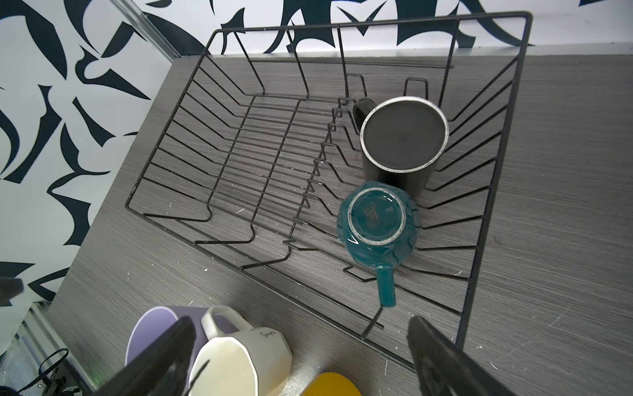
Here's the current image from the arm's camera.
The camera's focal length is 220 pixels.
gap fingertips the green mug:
11 cm
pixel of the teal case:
Can't see any teal case
